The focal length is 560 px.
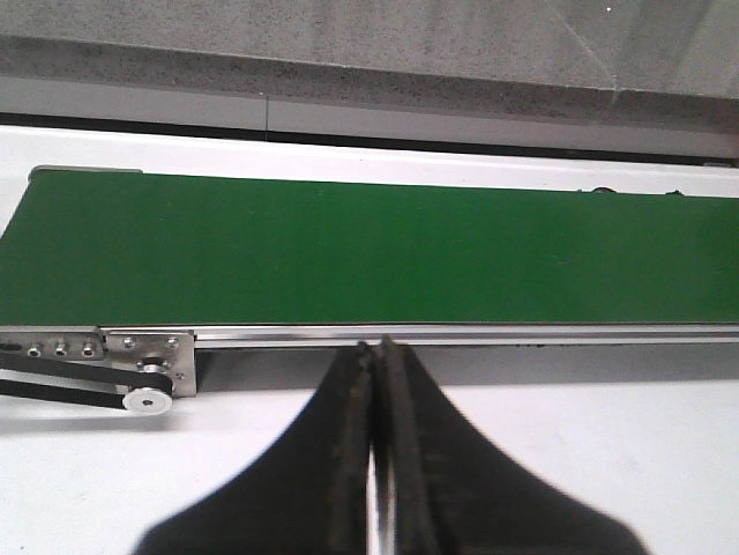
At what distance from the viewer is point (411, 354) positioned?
110 mm

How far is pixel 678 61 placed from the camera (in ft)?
2.287

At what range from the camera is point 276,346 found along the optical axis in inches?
14.13

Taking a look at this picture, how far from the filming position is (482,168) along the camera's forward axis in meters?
0.637

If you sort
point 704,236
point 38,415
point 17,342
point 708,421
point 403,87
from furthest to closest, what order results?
point 403,87 → point 704,236 → point 708,421 → point 38,415 → point 17,342

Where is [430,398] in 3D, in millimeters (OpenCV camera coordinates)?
(10, 24, 91)

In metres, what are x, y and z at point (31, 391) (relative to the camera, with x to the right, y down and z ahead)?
(-0.197, 0.081, 0.333)

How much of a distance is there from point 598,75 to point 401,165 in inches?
9.53

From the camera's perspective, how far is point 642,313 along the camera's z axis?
1.321 feet

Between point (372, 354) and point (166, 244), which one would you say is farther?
point (166, 244)

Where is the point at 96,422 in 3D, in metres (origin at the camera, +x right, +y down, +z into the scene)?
(-0.174, 0.108, 0.363)

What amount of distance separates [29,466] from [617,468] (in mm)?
375

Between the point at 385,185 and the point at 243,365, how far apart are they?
183mm

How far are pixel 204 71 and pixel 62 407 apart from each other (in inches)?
13.08

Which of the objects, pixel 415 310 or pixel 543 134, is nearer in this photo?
pixel 415 310

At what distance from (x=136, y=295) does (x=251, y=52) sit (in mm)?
298

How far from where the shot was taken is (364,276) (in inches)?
15.41

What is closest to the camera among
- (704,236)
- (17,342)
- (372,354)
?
(372,354)

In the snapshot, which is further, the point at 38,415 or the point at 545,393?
the point at 545,393

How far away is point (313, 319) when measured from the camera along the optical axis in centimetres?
35.8

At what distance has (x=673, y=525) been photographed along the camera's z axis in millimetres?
366

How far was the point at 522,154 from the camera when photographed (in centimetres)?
67.2

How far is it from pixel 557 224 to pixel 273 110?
316 millimetres
